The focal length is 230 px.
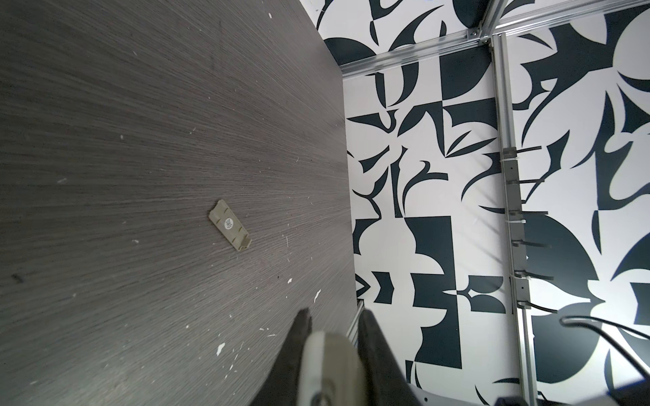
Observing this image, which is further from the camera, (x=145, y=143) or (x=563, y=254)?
(x=563, y=254)

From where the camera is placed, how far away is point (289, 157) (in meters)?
0.38

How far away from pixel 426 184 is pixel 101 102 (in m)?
0.71

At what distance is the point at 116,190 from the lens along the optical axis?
157 millimetres

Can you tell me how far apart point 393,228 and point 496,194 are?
29.8 cm

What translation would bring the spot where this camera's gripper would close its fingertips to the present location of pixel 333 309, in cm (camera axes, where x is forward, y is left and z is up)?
(43.0, -0.4, -19.9)

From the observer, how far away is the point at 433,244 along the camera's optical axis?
0.70 metres

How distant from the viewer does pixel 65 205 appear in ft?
0.44

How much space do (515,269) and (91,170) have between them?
80.5cm

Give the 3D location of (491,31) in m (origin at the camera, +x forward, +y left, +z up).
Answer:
(0.611, -0.427, 0.408)

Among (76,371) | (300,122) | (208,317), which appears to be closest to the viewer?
(76,371)

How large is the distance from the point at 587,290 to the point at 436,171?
458mm

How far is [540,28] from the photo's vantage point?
1.991 ft

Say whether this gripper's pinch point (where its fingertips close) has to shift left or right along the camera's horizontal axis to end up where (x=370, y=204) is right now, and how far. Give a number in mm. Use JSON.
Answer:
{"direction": "right", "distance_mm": 128}

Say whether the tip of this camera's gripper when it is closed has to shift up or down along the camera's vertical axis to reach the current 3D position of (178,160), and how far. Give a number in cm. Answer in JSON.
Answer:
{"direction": "up", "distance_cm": 7.9}

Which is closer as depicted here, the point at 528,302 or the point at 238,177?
the point at 238,177

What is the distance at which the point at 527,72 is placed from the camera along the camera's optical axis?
617 millimetres

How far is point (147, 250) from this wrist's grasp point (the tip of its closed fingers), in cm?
16.1

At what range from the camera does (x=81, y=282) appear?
138mm

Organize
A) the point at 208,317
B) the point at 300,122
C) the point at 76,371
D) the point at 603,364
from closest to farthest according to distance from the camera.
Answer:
the point at 76,371
the point at 208,317
the point at 300,122
the point at 603,364

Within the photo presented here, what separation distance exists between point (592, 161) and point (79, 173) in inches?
36.27

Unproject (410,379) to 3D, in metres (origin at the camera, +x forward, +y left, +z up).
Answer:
(0.720, -0.244, -0.552)

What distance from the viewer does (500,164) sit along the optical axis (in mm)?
636

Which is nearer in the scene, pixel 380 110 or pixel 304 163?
pixel 304 163

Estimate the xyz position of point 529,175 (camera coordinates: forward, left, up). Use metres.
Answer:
(0.615, -0.533, 0.045)

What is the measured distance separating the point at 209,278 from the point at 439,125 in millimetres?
698

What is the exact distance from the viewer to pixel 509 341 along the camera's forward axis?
631 millimetres
